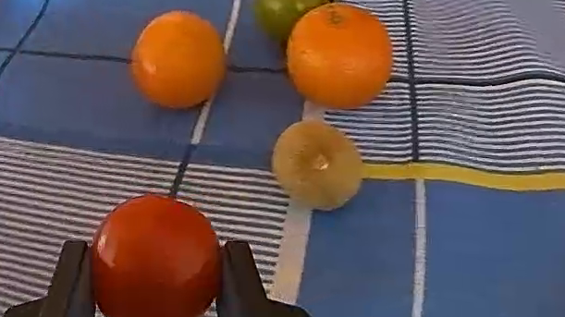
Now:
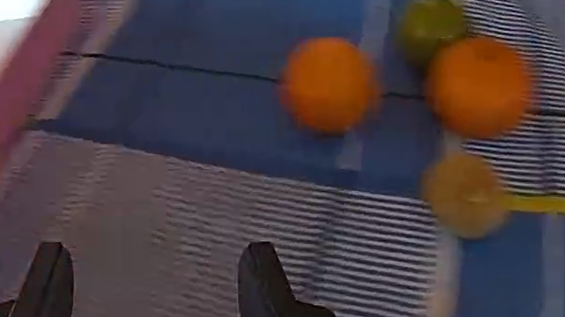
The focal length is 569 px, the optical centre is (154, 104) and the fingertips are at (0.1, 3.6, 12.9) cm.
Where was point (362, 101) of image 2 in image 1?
[216, 75]
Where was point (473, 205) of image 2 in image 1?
[318, 173]
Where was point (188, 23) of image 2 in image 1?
[49, 10]
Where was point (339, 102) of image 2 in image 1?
[184, 75]
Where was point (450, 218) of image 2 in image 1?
[296, 188]
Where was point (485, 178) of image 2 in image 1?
[330, 145]
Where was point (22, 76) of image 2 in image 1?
out of view
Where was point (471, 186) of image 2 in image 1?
[311, 153]
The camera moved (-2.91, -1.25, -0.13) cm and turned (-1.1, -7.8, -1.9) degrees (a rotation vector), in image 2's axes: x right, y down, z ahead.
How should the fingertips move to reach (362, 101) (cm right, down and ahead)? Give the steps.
Match in image 1: (216, 75)
Lens distortion: too large to triangulate
Depth ≈ 20.0 cm
Right of the camera ≈ 7.6 cm
Down from the camera ≈ -0.1 cm
Offset = (right, down, depth) - fingertips = (7.6, -0.1, 20.0) - (0.1, 3.6, 12.9) = (7.5, -3.7, 7.1) cm
Between the fingers? no
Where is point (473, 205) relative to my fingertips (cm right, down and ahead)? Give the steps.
Match in image 1: (318, 173)
Lens distortion: too large to triangulate
Depth ≈ 15.4 cm
Right of the camera ≈ 9.9 cm
Down from the camera ≈ 3.1 cm
Offset = (right, down, depth) - fingertips = (9.9, 3.1, 15.4) - (0.1, 3.6, 12.9) = (9.8, -0.5, 2.5) cm
Between the fingers? no
